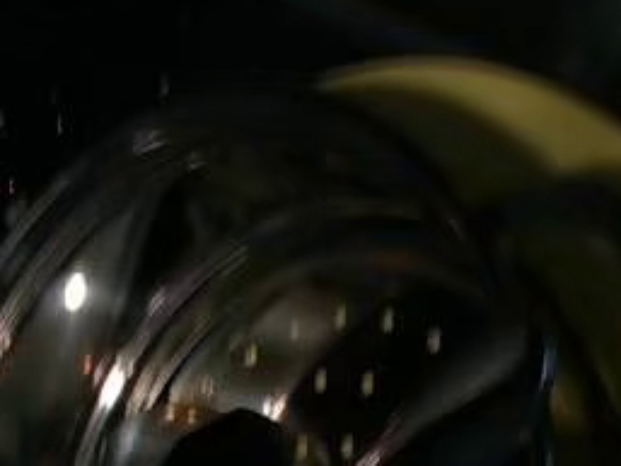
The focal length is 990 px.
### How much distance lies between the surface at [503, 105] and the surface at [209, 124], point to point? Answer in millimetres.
59 millimetres

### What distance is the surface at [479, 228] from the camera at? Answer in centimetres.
14.2 centimetres

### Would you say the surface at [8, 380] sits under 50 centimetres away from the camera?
yes

